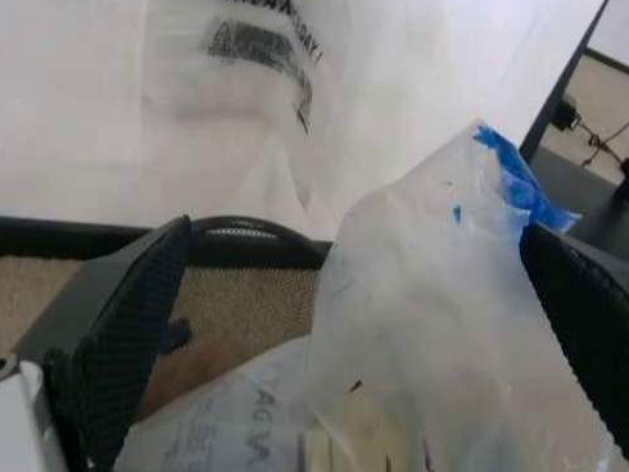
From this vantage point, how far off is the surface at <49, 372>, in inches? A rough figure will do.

3 inches.

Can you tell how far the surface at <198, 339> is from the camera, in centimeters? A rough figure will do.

60 centimeters.

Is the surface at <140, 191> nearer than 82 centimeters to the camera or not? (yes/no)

Yes.

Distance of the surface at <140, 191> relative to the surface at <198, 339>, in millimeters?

174 millimeters.

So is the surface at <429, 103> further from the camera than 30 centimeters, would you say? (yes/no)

Yes.

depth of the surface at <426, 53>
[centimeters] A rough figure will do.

59 centimeters.

